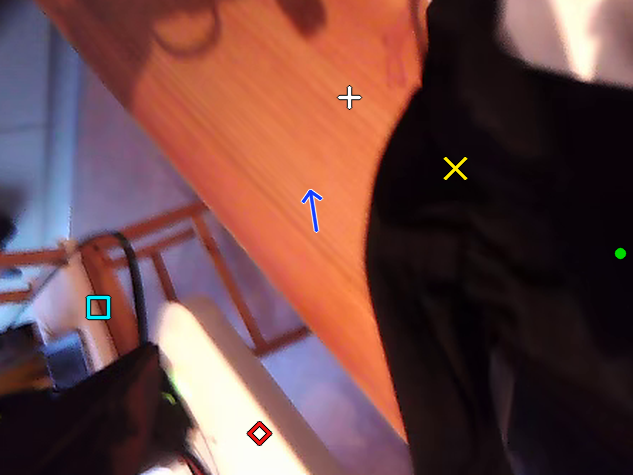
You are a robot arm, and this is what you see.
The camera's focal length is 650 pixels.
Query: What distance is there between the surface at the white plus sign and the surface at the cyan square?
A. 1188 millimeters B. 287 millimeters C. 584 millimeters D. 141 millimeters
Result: A.
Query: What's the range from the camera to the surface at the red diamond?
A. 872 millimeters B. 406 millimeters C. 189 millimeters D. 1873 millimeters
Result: B.
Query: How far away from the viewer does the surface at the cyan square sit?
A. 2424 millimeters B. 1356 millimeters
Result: B.
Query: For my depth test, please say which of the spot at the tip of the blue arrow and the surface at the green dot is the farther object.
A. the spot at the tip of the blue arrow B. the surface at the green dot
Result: A.
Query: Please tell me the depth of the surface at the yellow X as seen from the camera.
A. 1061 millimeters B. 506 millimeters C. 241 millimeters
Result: C.
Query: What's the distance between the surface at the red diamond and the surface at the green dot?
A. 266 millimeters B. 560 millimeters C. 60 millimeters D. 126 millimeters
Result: A.
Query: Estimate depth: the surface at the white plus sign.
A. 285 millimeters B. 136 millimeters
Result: A.
